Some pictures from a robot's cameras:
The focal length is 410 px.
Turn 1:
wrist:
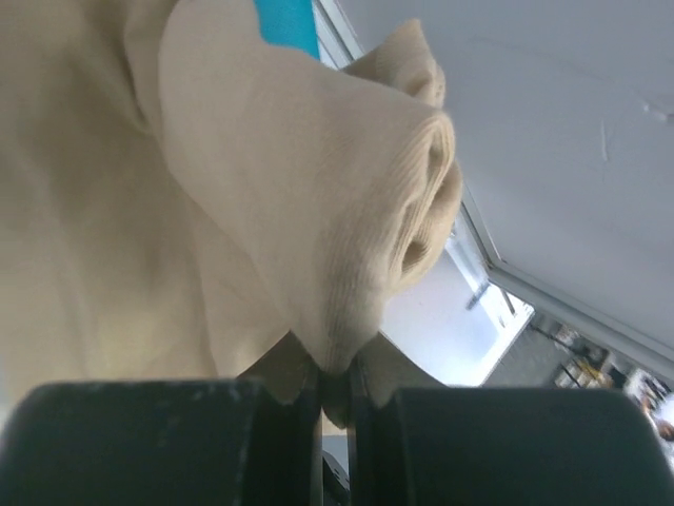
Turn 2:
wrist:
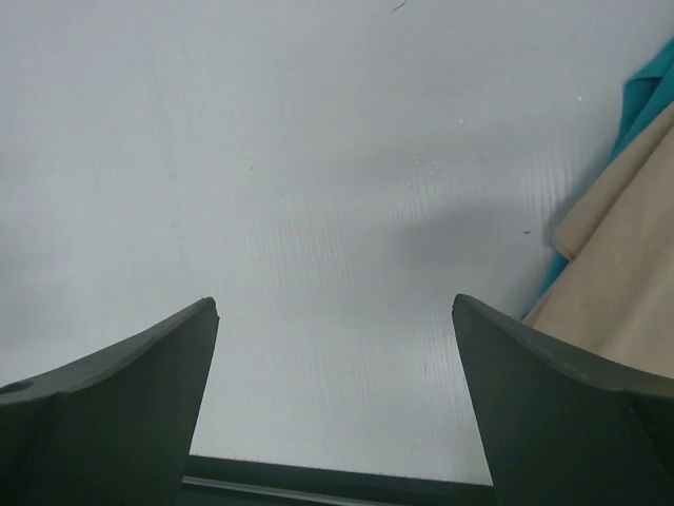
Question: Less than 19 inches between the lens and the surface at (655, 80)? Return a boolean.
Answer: True

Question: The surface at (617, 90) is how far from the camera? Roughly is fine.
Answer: ~10 inches.

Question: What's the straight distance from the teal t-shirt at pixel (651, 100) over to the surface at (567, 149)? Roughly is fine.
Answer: ~2 inches.

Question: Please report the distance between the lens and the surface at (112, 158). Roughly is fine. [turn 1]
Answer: ~8 inches.

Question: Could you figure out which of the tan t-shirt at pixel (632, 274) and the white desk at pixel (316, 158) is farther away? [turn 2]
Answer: The white desk.

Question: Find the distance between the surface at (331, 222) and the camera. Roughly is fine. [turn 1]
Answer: ~4 inches.

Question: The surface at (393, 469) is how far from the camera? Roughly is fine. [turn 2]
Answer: ~13 inches.

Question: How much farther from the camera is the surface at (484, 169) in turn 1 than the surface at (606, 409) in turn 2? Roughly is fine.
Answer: 12 inches.

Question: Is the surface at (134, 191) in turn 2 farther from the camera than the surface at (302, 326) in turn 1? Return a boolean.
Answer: True

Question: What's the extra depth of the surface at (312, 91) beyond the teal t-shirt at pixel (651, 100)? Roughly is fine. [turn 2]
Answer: ~4 inches.

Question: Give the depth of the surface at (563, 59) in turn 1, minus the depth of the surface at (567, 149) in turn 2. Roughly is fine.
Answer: -3 inches.

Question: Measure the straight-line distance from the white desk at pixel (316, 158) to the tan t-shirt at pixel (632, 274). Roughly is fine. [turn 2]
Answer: ~9 inches.

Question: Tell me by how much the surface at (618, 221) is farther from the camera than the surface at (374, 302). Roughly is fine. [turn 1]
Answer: ~8 inches.

